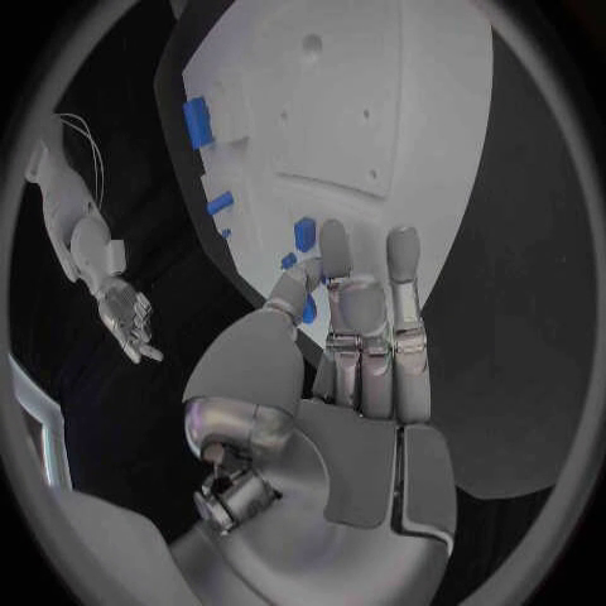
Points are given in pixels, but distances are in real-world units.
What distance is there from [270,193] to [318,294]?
11.4cm

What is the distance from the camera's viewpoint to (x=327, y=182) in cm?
12.3

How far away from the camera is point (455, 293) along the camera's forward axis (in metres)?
0.099

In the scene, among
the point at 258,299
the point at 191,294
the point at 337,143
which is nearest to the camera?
the point at 337,143

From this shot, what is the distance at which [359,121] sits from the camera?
0.248 ft

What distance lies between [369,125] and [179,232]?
58.56 inches

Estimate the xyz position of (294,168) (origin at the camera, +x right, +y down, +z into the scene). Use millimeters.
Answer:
(-9, -91, 126)

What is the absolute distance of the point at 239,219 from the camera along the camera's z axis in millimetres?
236

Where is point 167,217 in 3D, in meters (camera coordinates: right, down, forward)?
(-1.006, -0.498, 0.929)

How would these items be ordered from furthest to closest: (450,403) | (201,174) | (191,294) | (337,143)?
(191,294), (201,174), (450,403), (337,143)

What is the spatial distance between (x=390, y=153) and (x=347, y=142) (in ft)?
0.092

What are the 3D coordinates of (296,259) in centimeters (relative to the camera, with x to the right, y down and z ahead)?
(-1.2, -4.3, 20.6)

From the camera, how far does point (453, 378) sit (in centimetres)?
13.0

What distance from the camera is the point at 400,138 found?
0.235 feet

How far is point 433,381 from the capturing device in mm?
156

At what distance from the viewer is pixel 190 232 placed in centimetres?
116.0

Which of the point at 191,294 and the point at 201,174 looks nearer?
the point at 201,174

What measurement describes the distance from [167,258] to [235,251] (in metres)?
1.213

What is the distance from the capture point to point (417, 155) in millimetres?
71

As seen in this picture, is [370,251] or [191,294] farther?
[191,294]

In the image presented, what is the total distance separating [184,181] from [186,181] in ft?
0.049

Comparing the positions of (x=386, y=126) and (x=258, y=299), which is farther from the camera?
(x=258, y=299)

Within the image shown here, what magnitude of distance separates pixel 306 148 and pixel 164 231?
4.569 feet
